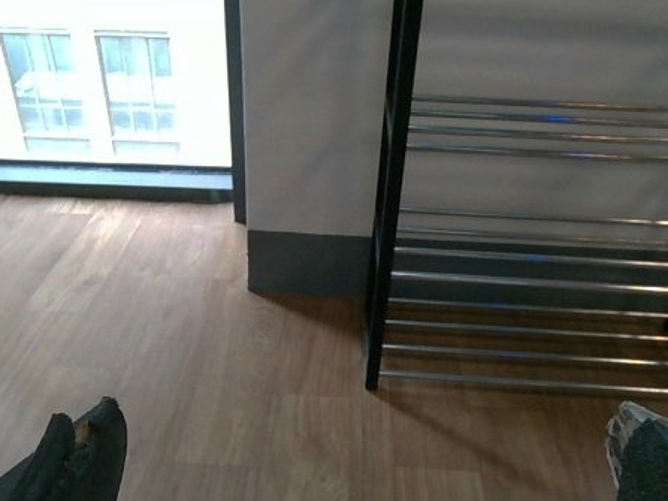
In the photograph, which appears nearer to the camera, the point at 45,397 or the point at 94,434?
the point at 94,434

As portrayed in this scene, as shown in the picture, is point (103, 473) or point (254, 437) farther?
point (254, 437)

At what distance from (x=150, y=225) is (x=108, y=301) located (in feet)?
1.029

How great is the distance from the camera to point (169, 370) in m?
0.819

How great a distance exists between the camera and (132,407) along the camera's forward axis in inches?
29.54

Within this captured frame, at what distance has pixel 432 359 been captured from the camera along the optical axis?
2.830ft

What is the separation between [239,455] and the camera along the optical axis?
691mm

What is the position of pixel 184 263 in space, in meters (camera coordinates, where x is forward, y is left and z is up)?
(1.103, 0.278, -0.025)

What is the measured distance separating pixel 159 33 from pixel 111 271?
1.821 ft

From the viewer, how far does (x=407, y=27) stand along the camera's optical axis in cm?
56.5

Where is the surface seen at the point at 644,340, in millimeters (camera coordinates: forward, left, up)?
(900, -465, -135)

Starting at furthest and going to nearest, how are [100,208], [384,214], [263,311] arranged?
[100,208], [263,311], [384,214]

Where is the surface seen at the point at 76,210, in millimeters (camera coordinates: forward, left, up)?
(1309, 571, 90)

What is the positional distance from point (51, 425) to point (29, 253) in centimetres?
117.4

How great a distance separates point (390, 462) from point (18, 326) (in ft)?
2.009

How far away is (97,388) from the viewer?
30.68 inches

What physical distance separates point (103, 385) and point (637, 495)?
79.8 cm

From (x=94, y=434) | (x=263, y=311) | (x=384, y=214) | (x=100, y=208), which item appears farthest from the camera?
(x=100, y=208)

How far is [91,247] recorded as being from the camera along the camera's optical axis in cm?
115.7

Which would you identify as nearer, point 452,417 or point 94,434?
point 94,434

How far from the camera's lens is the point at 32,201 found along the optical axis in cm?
135.2

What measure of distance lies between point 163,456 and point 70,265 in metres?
0.539

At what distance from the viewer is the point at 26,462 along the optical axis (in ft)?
0.250
